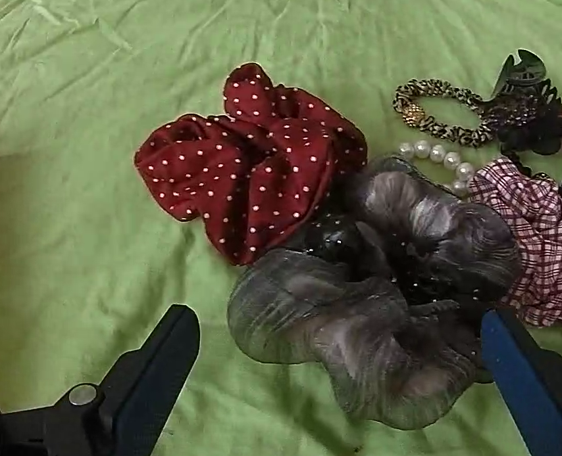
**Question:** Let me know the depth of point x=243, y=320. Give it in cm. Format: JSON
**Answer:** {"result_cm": 11.2}

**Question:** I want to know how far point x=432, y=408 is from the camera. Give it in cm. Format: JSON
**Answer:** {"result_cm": 10.8}

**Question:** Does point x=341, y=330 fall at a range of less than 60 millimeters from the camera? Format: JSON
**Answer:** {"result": false}

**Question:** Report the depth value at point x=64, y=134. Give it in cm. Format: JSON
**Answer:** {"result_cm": 20.6}

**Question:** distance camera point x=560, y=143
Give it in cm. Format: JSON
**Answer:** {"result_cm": 19.2}

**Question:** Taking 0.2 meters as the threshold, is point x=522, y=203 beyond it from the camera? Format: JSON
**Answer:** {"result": false}

